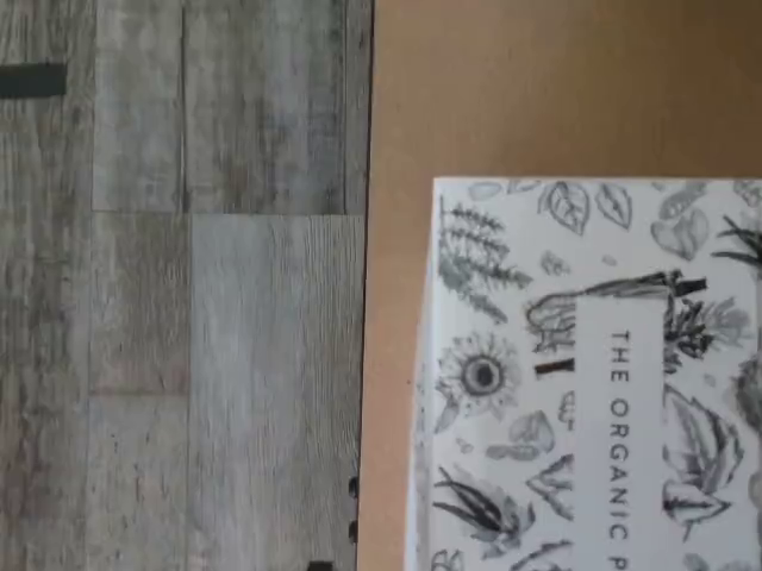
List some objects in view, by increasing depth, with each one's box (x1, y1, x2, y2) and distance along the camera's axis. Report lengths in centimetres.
1. white floral box: [406, 178, 762, 571]; 12.2 cm
2. black tape strip: [0, 63, 67, 100]; 38.7 cm

